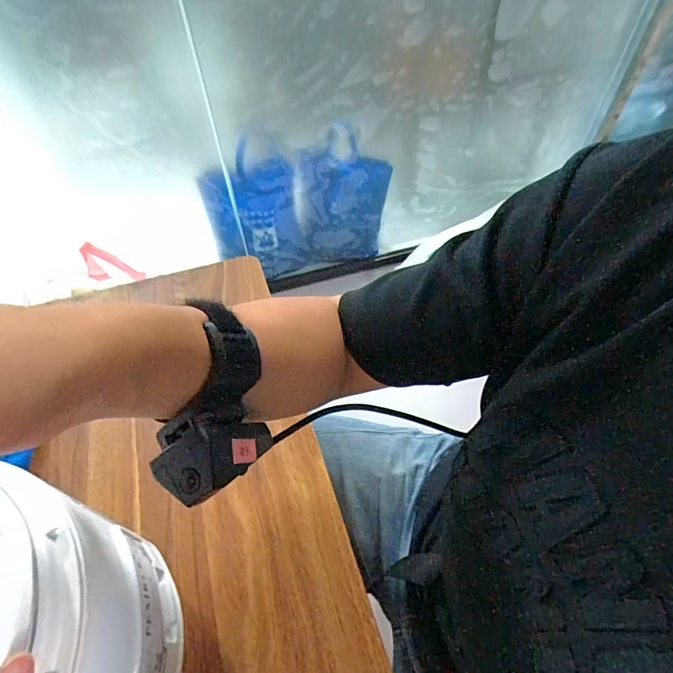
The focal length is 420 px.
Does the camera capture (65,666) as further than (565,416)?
No

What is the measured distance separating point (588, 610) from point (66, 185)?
4.334ft

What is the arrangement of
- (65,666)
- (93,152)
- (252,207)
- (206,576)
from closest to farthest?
1. (65,666)
2. (206,576)
3. (93,152)
4. (252,207)

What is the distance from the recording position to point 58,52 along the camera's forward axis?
84.7 centimetres

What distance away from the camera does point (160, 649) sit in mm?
254

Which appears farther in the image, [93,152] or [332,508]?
[93,152]

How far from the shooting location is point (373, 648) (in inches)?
12.57

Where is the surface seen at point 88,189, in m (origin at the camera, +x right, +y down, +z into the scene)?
(-0.656, -0.389, 1.103)

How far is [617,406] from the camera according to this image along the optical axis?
0.320m

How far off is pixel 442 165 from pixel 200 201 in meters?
0.768

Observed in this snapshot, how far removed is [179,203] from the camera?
3.918 feet

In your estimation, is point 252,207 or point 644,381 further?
point 252,207

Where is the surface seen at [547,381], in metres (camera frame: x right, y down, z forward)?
(0.169, 0.036, 0.335)

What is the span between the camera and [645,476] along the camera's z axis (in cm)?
31.6

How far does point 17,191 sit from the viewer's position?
1069mm

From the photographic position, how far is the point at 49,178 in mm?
1060

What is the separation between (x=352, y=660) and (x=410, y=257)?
4.476 ft

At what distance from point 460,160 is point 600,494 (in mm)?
1262

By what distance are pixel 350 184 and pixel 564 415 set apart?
3.647 feet

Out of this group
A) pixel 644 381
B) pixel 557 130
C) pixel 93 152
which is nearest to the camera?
pixel 644 381

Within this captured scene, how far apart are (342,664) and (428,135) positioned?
1292 millimetres

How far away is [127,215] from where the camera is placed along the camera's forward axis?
119.1cm

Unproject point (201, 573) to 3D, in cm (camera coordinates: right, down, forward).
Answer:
(-11.4, 19.9, 35.1)
